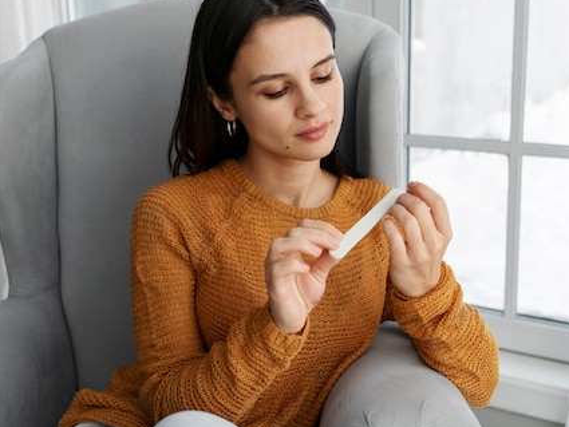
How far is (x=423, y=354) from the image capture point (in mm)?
1136

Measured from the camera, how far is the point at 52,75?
1.51 m

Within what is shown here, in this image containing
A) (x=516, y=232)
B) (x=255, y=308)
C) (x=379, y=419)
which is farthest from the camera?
(x=516, y=232)

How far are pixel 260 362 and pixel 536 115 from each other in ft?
3.25

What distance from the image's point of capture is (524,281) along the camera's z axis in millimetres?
1894

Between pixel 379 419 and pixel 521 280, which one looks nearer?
pixel 379 419

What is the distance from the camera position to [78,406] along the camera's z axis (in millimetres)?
1279

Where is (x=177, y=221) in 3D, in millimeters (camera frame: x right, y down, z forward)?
(-146, 11, 1194)

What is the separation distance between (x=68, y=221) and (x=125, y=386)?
13.6 inches

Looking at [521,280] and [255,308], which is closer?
[255,308]

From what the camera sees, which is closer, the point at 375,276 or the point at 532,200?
the point at 375,276

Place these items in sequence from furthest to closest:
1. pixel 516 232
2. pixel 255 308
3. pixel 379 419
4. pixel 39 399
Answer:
pixel 516 232
pixel 39 399
pixel 255 308
pixel 379 419

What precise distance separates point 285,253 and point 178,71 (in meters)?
0.59

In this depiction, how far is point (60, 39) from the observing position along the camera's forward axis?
1.52m

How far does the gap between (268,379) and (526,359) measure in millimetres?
938

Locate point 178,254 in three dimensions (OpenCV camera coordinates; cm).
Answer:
(-14, 6, 119)

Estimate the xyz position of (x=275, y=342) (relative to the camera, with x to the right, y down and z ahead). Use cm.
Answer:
(-1, 15, 103)

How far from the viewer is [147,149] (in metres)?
1.49

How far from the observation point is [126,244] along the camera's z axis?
4.90ft

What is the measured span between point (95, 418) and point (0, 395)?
0.17 meters

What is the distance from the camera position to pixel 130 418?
1.23 m

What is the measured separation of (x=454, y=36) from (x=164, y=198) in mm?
921

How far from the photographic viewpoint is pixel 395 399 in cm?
101
